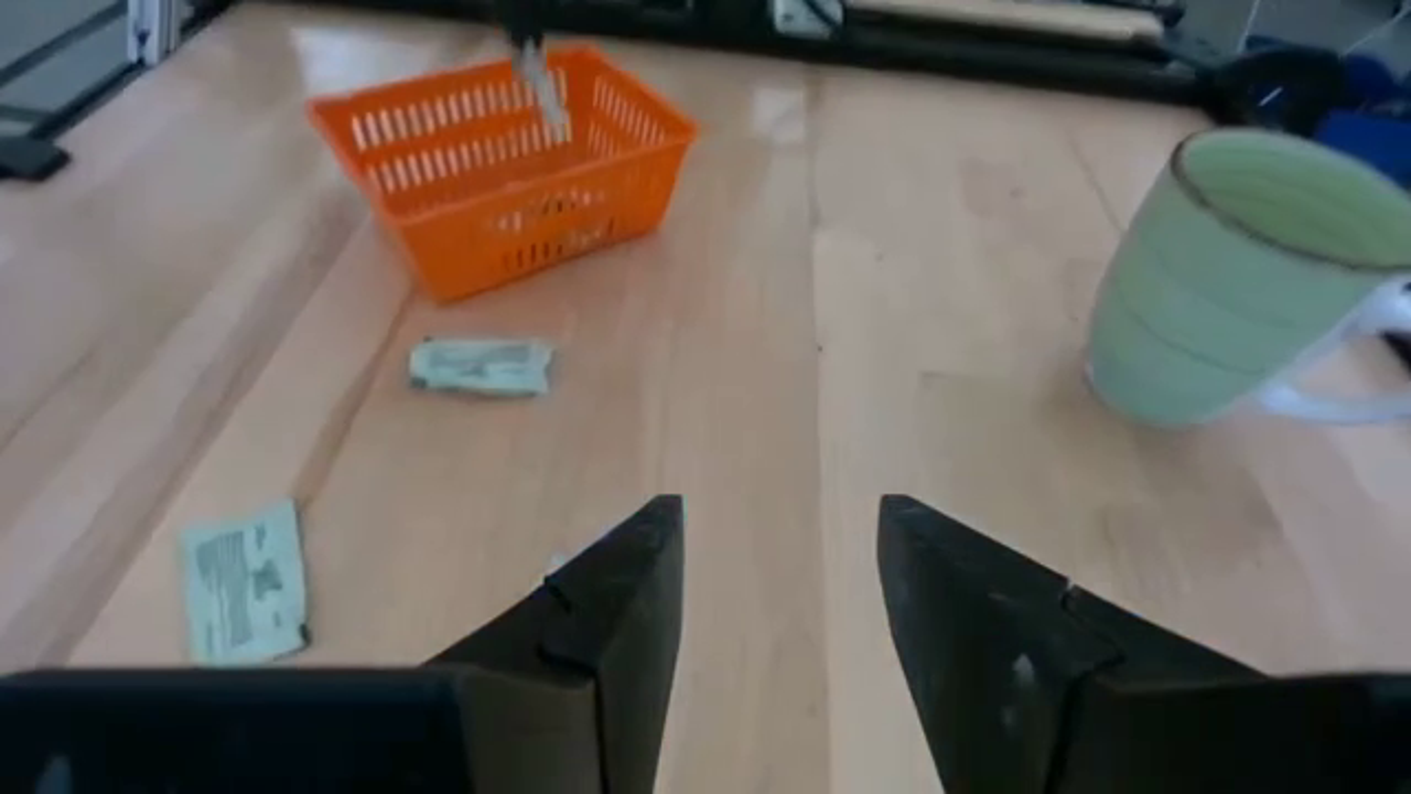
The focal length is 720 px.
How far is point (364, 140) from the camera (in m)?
0.35
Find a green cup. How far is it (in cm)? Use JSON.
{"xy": [1262, 263], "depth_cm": 23.8}
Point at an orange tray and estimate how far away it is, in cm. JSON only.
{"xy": [501, 199], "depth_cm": 30.0}
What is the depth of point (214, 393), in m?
0.28
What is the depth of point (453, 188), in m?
0.39
